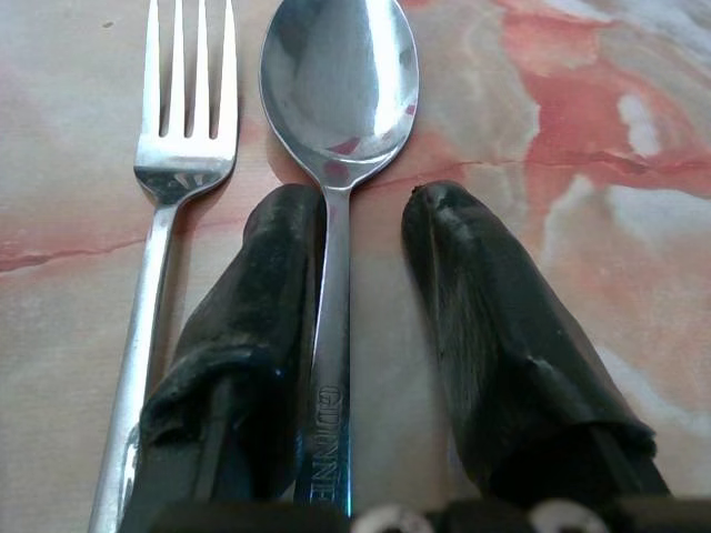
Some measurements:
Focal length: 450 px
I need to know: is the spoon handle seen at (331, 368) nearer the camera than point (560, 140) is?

yes

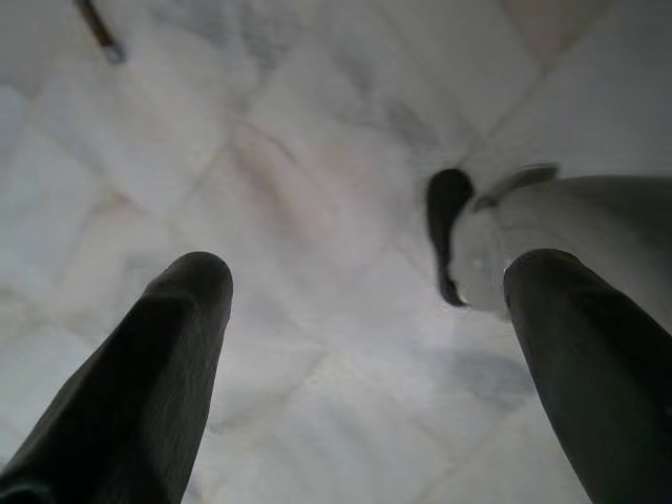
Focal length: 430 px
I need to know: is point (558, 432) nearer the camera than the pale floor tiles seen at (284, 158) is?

yes

